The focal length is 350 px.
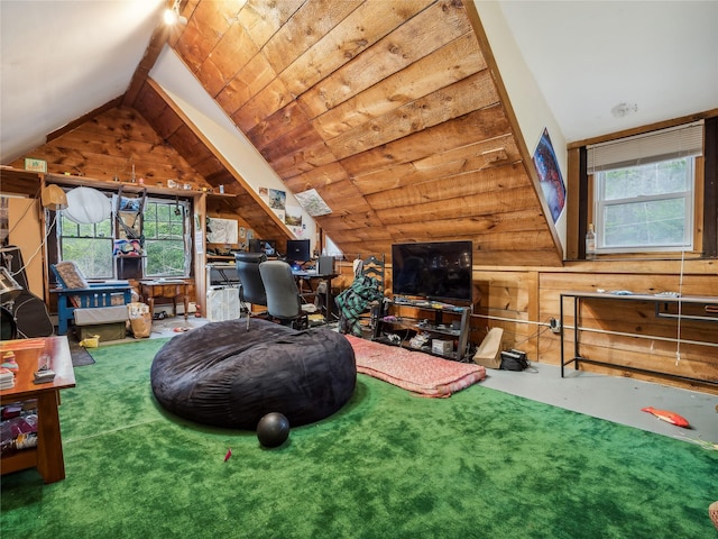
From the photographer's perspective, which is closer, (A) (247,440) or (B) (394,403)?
(A) (247,440)

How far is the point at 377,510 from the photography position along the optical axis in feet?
4.32

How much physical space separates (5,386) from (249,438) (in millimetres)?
1043

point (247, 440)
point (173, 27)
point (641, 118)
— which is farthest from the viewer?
point (173, 27)

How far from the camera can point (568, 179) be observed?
334 centimetres

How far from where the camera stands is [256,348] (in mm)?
2164

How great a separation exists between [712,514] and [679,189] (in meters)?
2.58

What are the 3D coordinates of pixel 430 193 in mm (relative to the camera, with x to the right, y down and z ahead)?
(708, -753, 3455)

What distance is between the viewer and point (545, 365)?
3.24m

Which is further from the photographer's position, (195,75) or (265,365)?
(195,75)

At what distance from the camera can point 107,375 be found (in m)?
2.82

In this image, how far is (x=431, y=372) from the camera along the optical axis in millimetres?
2805

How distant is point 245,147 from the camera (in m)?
4.88

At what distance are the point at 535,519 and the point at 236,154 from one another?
4952 mm

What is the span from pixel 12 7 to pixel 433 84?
236 centimetres

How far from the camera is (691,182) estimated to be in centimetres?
276

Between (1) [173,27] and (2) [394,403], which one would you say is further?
(1) [173,27]

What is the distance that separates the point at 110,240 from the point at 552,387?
19.8ft

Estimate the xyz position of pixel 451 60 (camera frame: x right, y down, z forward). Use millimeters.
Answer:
(625, -1413, 2348)

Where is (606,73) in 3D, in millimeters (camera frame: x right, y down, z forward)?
(1838, -1454, 2582)

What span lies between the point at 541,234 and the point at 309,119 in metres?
2.47

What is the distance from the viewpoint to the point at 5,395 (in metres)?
1.30

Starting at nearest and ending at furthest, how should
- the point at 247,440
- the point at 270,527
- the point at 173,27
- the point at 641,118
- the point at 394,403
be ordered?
the point at 270,527, the point at 247,440, the point at 394,403, the point at 641,118, the point at 173,27
